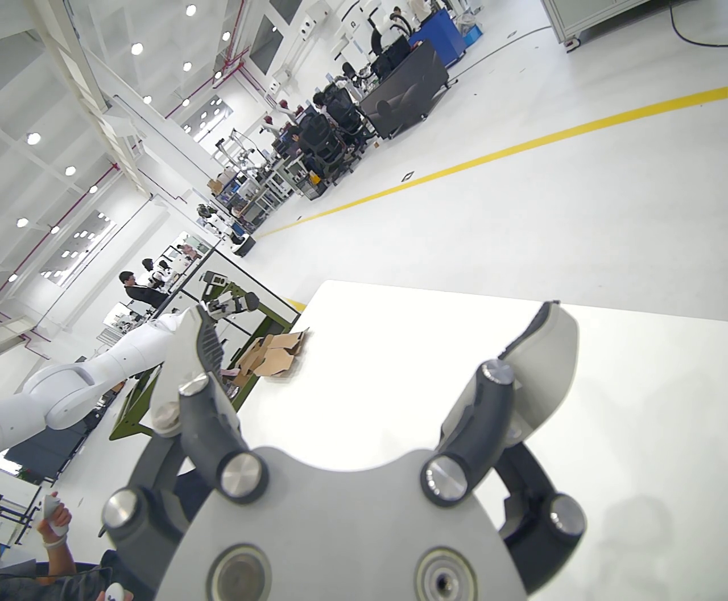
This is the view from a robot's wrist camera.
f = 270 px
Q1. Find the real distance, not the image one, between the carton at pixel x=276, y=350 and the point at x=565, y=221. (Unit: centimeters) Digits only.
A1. 130.0

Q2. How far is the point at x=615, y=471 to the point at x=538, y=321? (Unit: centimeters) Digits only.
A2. 27.5

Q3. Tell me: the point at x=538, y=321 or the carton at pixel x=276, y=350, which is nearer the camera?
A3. point at x=538, y=321

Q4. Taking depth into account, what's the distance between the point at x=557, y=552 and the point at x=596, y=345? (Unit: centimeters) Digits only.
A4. 32.9

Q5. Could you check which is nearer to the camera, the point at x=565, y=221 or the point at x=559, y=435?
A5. point at x=559, y=435

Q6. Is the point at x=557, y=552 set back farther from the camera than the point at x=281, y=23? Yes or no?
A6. No.

